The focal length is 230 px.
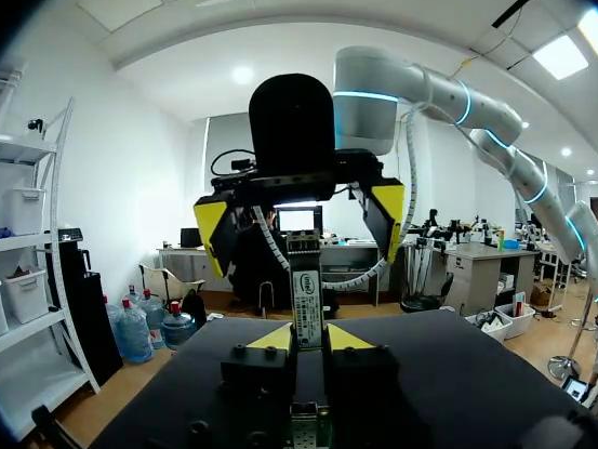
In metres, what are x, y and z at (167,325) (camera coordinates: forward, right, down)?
(1.230, -0.895, 0.653)

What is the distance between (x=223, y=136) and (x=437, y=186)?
3.098m

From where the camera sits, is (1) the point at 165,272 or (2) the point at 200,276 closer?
(1) the point at 165,272

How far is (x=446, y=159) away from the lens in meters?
2.651

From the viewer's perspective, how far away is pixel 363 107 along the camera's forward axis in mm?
284

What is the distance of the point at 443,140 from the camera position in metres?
2.634

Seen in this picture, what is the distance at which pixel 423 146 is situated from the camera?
8.994 feet

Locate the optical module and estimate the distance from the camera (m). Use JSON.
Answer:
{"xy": [307, 299], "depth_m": 0.099}

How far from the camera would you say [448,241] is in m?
1.763

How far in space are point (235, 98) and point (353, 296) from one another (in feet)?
9.838

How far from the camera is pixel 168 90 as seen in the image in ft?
6.451

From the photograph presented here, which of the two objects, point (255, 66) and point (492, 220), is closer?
point (255, 66)

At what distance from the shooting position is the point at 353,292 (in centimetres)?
295.3

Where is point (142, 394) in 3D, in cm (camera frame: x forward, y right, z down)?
(21.7, -25.5, 26.0)

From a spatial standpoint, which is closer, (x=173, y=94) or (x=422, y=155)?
(x=173, y=94)

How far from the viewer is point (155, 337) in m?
1.388

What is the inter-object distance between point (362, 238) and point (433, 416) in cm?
274.5

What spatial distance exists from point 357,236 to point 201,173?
2.363 metres
